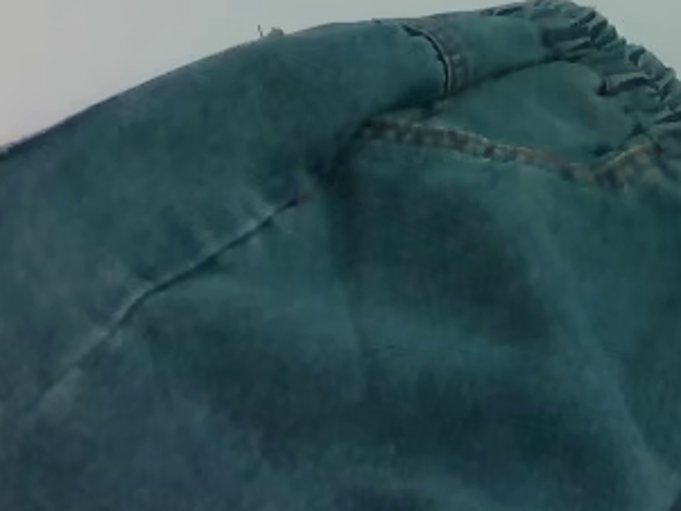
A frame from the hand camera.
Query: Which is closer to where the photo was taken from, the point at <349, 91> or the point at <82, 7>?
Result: The point at <349, 91>
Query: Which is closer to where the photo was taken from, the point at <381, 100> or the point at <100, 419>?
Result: The point at <100, 419>
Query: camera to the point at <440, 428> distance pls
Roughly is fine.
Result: 34 cm
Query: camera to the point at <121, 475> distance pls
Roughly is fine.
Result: 31 cm
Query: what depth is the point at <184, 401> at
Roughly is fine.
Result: 33 cm
